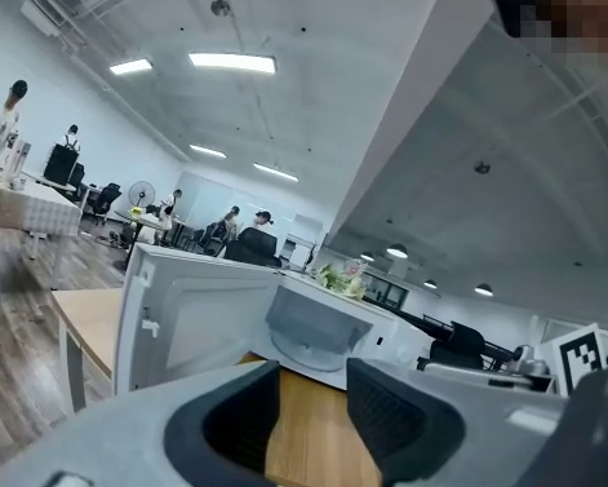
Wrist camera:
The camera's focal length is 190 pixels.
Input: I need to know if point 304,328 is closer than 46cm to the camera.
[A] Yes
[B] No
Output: [B] No
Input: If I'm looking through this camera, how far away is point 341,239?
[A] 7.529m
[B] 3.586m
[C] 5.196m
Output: [C] 5.196m
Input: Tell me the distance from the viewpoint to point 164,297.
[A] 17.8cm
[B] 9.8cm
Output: [A] 17.8cm
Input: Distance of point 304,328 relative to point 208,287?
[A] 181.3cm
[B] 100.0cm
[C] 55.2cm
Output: [C] 55.2cm
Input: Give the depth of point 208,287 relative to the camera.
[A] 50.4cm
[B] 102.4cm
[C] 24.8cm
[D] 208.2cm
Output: [C] 24.8cm
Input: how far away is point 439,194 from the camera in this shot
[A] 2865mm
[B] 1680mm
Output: [A] 2865mm
